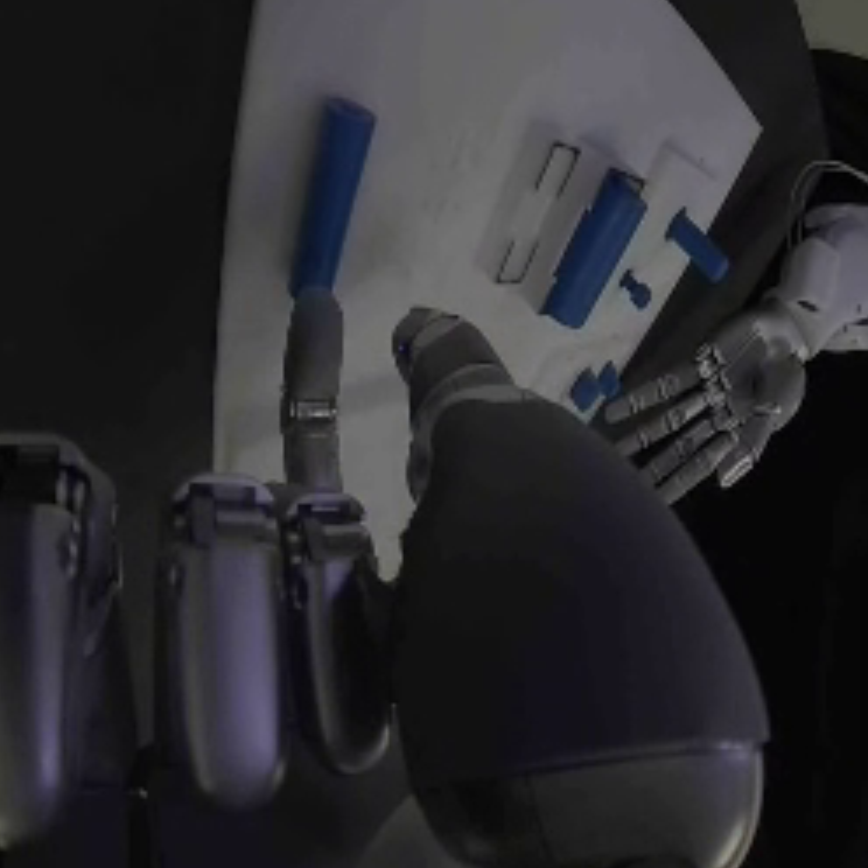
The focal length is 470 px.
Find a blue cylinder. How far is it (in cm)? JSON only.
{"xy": [607, 229], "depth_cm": 19.0}
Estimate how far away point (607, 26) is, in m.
0.149
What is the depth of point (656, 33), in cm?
16.5
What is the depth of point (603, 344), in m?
0.339
